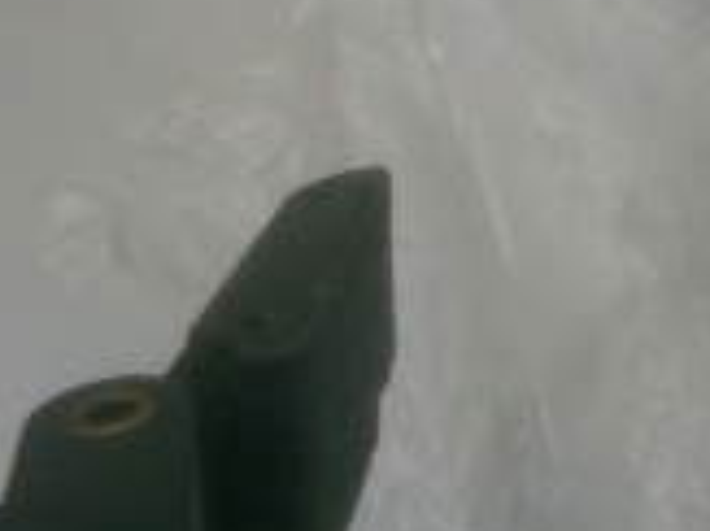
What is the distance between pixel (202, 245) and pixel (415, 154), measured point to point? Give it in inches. The distance is about 1.9 inches.
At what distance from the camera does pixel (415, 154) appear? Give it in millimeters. Close to 208 millimeters.
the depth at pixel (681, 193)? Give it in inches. The depth is 7.7 inches.
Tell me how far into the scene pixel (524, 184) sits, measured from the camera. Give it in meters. Roughly 0.200 meters.
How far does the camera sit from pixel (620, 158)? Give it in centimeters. 20.1 centimeters.
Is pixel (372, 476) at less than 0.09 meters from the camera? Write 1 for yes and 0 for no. 0
